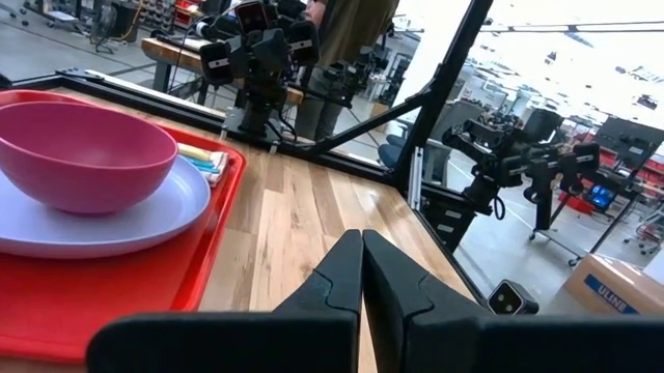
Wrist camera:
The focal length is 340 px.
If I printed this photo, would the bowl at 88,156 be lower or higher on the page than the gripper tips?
higher
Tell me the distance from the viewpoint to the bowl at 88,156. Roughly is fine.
15 inches
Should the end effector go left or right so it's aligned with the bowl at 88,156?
left
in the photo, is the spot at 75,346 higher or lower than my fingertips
lower
